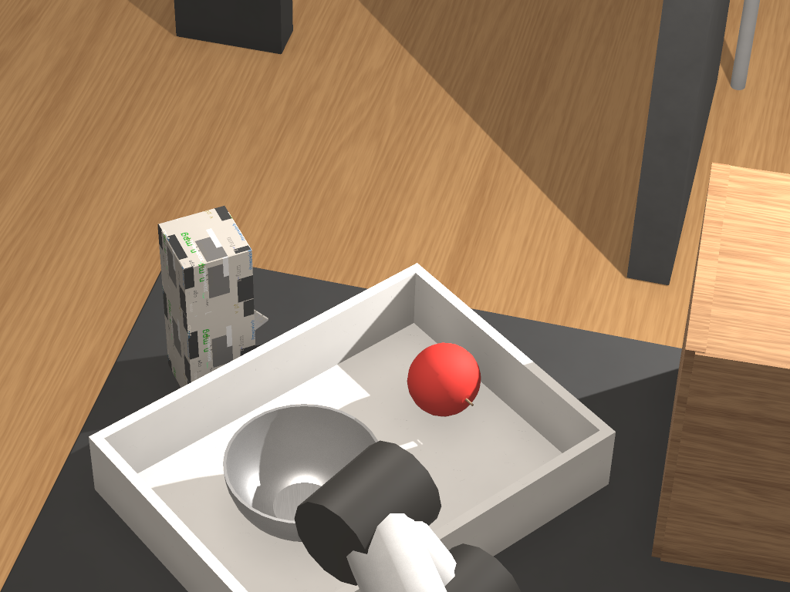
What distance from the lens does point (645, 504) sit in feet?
6.629

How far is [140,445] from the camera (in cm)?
200.9

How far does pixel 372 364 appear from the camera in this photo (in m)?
2.148

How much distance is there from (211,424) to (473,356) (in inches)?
10.84

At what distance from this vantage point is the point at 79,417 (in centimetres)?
325.0

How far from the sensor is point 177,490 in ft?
6.619

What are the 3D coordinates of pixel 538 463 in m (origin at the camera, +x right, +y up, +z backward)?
(0.141, -0.165, -2.052)

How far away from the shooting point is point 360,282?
3.487m

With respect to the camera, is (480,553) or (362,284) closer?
(480,553)

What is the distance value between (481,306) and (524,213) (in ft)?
0.820

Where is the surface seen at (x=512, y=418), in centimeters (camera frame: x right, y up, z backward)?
(11.8, -12.4, -209.6)

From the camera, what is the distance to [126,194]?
143.22 inches

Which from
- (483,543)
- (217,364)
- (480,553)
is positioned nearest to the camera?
(480,553)

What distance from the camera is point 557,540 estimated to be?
198.5cm

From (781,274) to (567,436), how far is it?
0.300 meters

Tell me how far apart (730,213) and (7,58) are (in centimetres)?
228.1

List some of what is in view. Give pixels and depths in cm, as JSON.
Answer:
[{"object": "box", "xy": [206, 293], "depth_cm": 199.9}]

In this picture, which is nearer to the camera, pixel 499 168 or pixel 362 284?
pixel 362 284
